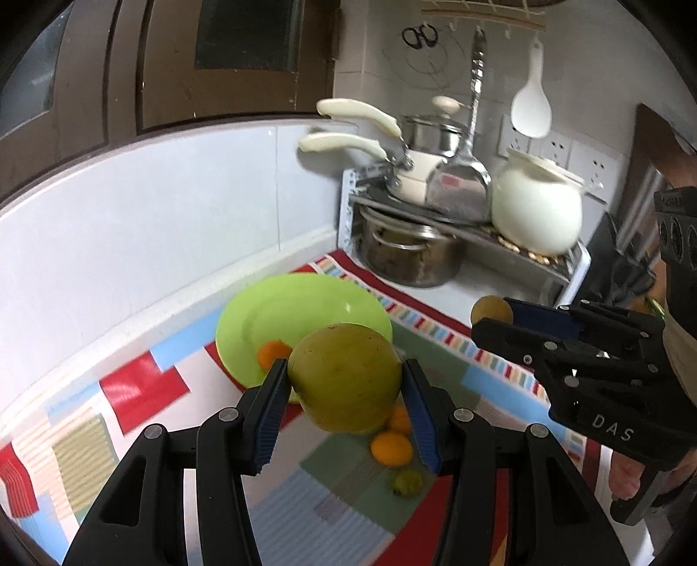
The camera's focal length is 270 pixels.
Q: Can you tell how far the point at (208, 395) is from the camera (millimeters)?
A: 252 mm.
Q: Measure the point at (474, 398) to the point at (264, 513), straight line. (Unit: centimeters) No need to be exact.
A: 26 cm.
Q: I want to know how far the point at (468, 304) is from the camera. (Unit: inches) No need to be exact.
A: 17 in.
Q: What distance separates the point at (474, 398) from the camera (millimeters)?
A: 273 mm.
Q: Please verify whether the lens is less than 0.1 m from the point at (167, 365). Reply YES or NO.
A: NO.
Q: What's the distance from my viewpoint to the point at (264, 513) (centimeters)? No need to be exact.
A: 16 cm.
